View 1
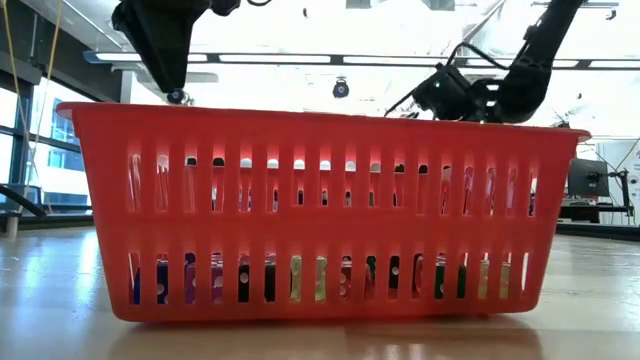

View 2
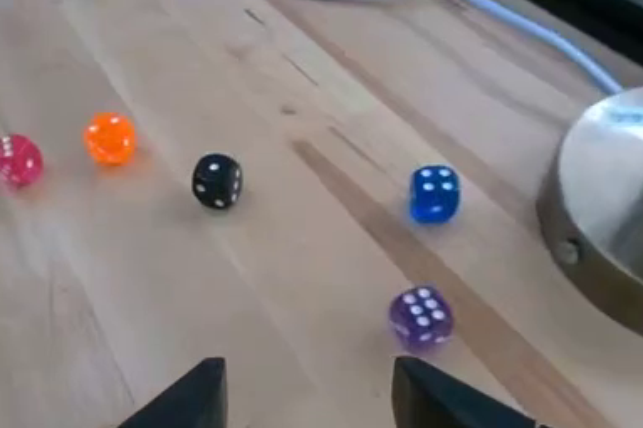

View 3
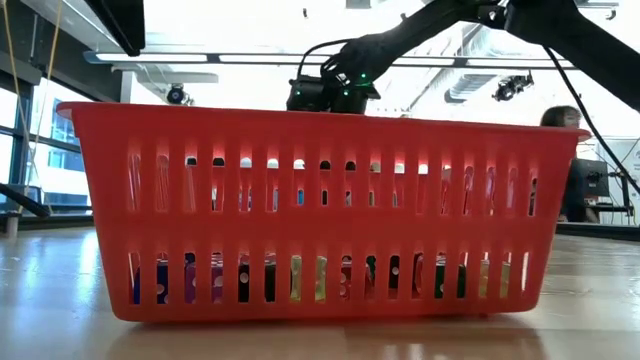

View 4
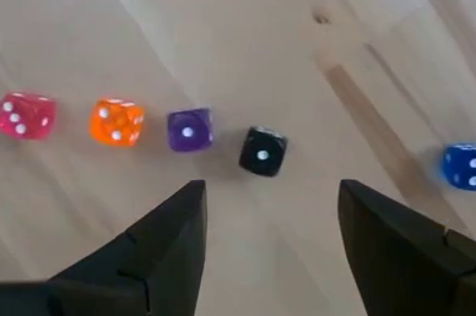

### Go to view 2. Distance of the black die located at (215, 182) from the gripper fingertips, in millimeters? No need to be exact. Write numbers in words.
One hundred millimetres

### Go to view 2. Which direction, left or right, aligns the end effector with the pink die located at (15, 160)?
Left

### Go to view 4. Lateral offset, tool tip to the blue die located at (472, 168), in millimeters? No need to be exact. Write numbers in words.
Sixty-five millimetres right

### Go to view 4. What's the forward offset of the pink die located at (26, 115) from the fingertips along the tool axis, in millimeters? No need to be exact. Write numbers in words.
Twenty-nine millimetres

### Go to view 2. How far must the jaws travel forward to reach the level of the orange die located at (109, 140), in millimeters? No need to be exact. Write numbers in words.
One hundred seventeen millimetres

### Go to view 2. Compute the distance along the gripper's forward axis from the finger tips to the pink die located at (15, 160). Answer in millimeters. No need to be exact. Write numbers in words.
One hundred thirteen millimetres

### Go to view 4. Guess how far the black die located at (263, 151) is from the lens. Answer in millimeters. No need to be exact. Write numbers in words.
One hundred thirty-two millimetres

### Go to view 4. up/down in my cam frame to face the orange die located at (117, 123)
Up

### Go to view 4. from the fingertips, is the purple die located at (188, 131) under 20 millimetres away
No

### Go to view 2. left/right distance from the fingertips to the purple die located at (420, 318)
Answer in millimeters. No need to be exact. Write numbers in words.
Thirty-two millimetres right

